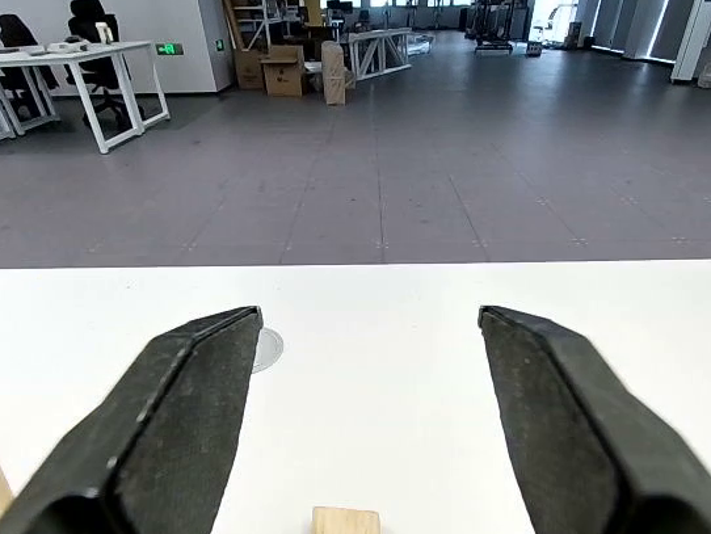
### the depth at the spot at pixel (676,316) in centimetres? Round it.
36 centimeters

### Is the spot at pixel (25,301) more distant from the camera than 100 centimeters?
no

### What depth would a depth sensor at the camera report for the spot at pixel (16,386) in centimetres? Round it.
32 centimeters

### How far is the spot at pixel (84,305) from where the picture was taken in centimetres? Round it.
41 centimeters

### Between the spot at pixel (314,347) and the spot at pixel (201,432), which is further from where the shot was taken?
the spot at pixel (314,347)

